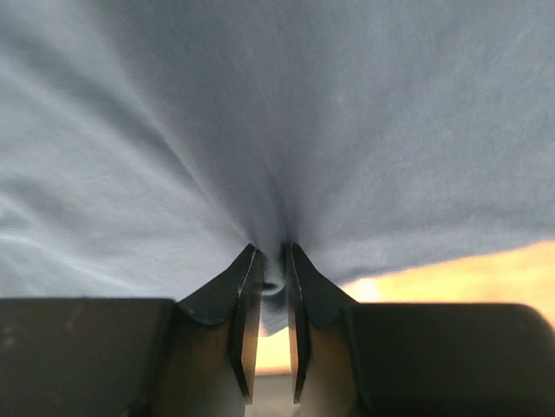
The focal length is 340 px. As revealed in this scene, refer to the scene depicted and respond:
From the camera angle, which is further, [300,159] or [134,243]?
[134,243]

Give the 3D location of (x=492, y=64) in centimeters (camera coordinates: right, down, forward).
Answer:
(6.0, -4.0, 9.4)

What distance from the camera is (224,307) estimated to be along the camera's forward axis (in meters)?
0.074

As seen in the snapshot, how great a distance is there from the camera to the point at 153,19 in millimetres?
91

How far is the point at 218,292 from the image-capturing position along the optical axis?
0.086m

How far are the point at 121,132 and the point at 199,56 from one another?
4.1 centimetres

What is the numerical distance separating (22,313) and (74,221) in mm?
131

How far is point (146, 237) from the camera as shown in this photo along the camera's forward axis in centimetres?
15.4

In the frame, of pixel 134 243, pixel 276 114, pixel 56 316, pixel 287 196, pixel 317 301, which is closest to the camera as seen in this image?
pixel 56 316

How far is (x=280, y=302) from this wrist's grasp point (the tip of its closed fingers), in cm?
3.4

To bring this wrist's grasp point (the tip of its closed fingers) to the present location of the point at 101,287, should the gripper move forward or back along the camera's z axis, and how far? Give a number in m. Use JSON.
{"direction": "forward", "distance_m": 0.034}

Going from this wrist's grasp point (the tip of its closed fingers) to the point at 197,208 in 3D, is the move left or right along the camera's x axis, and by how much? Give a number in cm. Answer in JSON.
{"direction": "left", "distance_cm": 3.0}

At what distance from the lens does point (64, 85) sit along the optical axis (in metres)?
0.107

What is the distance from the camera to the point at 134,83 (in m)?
0.103

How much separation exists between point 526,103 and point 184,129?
10.7 cm

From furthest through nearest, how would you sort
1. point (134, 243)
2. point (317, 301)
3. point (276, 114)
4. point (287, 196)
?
point (134, 243) → point (287, 196) → point (276, 114) → point (317, 301)

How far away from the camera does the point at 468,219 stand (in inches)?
5.14

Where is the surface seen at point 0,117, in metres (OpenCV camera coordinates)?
(-0.098, -0.032, 0.118)

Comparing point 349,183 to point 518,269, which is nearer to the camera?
point 349,183

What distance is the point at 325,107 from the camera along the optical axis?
108mm

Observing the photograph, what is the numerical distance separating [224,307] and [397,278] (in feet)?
0.365

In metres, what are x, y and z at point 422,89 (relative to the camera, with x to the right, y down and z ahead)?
(0.043, -0.035, 0.101)

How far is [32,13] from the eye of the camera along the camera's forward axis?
0.303 ft

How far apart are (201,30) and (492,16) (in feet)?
0.251

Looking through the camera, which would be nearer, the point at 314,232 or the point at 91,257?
the point at 314,232

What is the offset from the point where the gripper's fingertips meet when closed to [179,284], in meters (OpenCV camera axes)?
(-0.049, 0.022, 0.027)

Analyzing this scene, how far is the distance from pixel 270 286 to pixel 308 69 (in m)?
0.097
